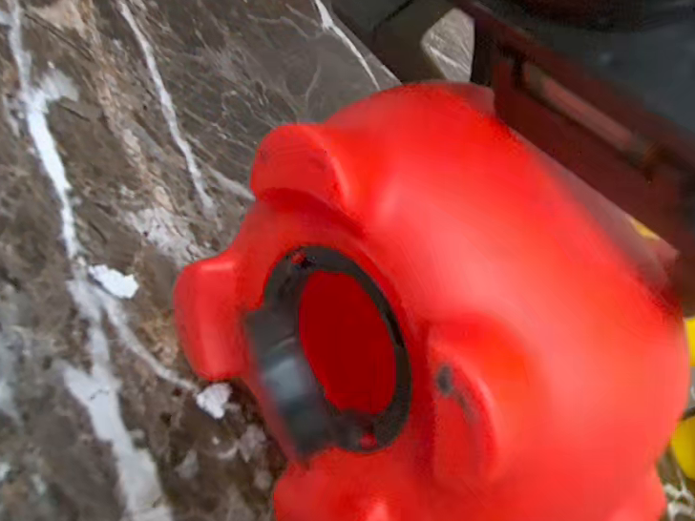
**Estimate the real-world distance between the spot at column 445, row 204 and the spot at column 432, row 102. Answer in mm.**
27

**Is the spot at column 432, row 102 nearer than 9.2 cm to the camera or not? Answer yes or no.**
no

